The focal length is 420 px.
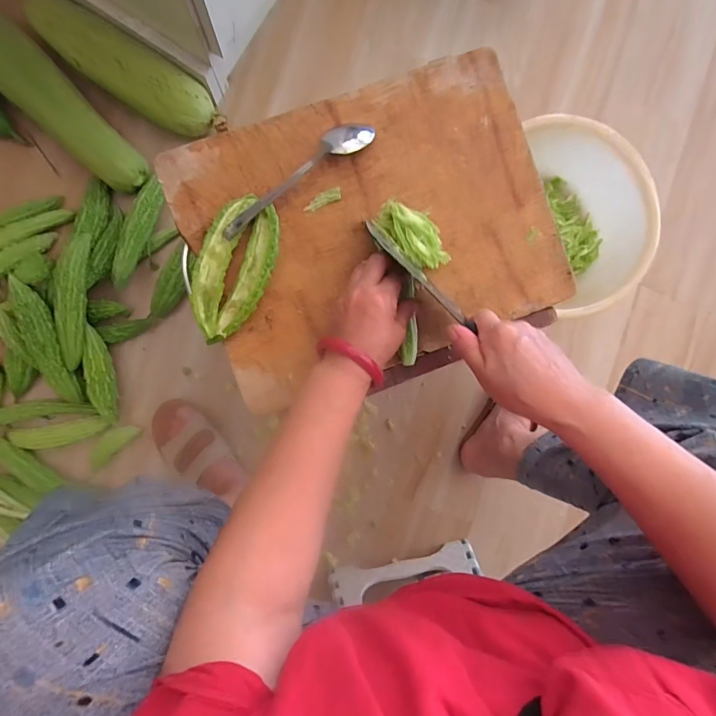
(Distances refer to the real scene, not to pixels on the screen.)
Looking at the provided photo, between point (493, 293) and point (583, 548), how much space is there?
0.274 meters

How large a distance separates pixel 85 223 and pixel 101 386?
240mm

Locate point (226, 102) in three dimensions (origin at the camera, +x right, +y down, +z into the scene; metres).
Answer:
(-0.207, -0.404, 0.669)

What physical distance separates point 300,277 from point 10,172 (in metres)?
0.546

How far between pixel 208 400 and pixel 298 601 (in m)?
0.435

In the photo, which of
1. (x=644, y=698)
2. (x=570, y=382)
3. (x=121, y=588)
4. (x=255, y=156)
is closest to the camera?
(x=644, y=698)

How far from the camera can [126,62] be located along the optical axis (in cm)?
58.5

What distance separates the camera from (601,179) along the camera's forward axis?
661mm

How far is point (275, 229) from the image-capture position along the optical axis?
43.2 cm

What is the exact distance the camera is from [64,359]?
23.86 inches

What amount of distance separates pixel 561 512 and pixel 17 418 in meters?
0.882

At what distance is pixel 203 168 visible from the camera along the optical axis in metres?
0.446

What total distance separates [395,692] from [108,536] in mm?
231

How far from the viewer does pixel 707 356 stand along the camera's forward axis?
2.464ft

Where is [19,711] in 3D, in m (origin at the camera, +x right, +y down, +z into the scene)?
(-0.184, 0.192, 0.230)

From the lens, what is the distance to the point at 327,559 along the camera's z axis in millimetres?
698

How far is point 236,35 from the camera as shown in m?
0.578

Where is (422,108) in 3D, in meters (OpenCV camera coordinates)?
(0.070, -0.273, 0.462)

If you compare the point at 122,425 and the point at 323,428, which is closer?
the point at 323,428

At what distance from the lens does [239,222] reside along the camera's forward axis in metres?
0.440

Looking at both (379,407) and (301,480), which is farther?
(379,407)

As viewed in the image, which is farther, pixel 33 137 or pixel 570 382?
pixel 33 137

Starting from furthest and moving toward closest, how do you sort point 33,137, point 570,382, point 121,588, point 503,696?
point 33,137 → point 570,382 → point 121,588 → point 503,696
